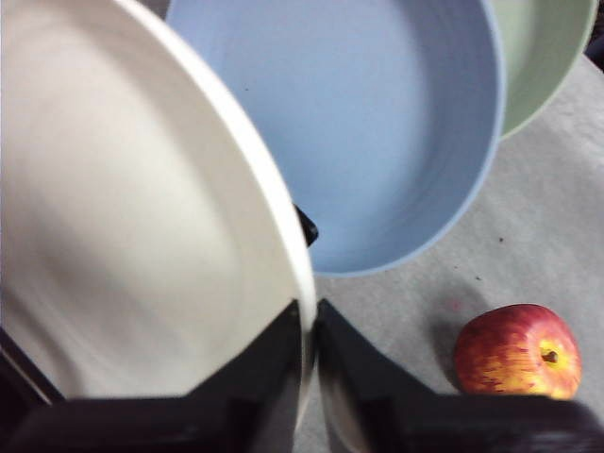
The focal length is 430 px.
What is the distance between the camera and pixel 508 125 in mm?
315

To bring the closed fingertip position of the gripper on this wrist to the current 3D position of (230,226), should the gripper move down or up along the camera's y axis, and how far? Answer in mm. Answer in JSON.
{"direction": "up", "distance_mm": 30}

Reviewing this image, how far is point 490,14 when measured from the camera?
0.543 feet

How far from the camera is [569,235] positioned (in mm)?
424

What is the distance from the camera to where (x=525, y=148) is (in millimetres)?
459

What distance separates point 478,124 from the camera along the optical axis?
0.192 m

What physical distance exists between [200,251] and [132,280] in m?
0.036

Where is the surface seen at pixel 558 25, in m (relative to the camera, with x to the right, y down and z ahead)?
(0.165, -0.133, 0.284)

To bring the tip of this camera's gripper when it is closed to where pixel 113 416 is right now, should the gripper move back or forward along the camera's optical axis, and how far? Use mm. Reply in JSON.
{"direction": "back", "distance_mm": 68}

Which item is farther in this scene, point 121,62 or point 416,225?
point 416,225

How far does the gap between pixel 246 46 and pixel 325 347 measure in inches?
8.22

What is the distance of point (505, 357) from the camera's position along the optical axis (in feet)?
0.889

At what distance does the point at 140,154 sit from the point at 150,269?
0.140ft

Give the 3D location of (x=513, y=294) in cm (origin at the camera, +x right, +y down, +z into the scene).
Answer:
(17.5, 5.8, 36.9)

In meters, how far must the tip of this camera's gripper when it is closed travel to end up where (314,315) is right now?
0.007

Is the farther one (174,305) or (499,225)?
(499,225)

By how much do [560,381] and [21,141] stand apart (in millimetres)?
316

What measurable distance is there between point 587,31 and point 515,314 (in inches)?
7.18

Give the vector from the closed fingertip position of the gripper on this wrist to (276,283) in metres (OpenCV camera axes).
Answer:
(-0.011, -0.012, 0.011)

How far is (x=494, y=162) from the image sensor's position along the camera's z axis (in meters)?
0.433

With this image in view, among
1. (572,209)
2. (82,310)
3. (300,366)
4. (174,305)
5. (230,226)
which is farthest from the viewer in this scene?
(572,209)

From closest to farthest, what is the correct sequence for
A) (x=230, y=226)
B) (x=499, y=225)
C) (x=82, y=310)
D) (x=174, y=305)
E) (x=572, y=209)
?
(x=230, y=226)
(x=174, y=305)
(x=82, y=310)
(x=499, y=225)
(x=572, y=209)

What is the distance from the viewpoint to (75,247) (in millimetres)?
169

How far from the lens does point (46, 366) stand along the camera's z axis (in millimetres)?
201

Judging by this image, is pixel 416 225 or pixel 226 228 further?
pixel 416 225

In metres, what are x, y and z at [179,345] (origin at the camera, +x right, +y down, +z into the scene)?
(-0.050, 0.046, 0.165)

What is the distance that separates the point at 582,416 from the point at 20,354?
0.771ft
